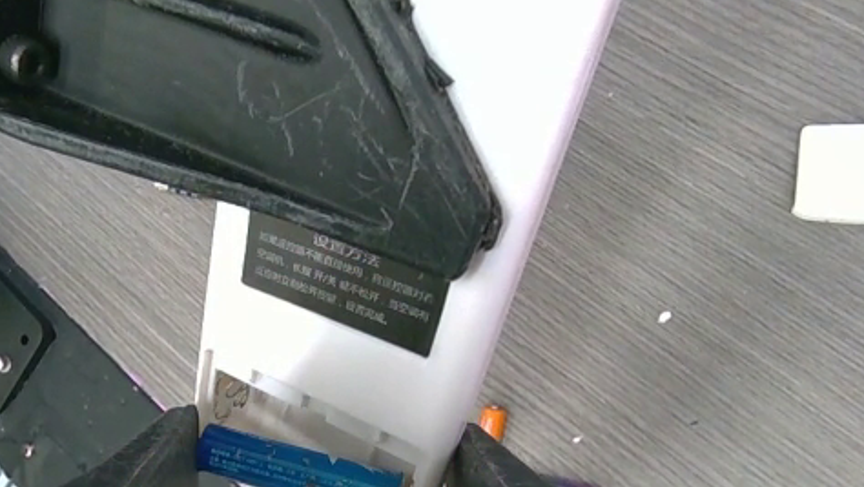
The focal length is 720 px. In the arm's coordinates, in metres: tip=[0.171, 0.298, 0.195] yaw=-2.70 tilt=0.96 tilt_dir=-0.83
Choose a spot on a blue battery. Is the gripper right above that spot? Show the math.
Blue battery: at (268, 464)
Where the gripper would land: (324, 430)
Gap right in the image ~ -0.003 m
Gap up in the image ~ -0.004 m
Image right, in the arm's axes = (cos(yaw), sin(yaw)) = (cos(-2.70), sin(-2.70)) = (-0.904, -0.427)
Image up, in the arm's axes = (-sin(yaw), cos(yaw)) = (0.427, -0.904)
Move = gap right * image right + gap up * image up = -0.003 * (-0.904, -0.427) + (-0.004) * (0.427, -0.904) = (0.001, 0.005) m
Target = tip + move = (0.171, 0.298) + (0.001, 0.005) = (0.172, 0.303) m
Length of the move = sqrt(0.001**2 + 0.005**2) = 0.005 m
Lined up (within 0.02 m)? 0.005 < 0.02, so yes
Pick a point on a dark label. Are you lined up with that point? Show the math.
Dark label: at (365, 290)
Where the gripper would land: (324, 430)
Gap right in the image ~ 0.020 m
Gap up in the image ~ 0.026 m
Image right, in the arm's axes = (cos(yaw), sin(yaw)) = (cos(-2.70), sin(-2.70)) = (-0.904, -0.427)
Image up, in the arm's axes = (-sin(yaw), cos(yaw)) = (0.427, -0.904)
Move = gap right * image right + gap up * image up = 0.020 * (-0.904, -0.427) + 0.026 * (0.427, -0.904) = (-0.007, -0.032) m
Target = tip + move = (0.171, 0.298) + (-0.007, -0.032) = (0.164, 0.266) m
Length of the move = sqrt((-0.007)**2 + (-0.032)**2) = 0.033 m
Lined up (within 0.02 m)? 0.033 >= 0.02, so no
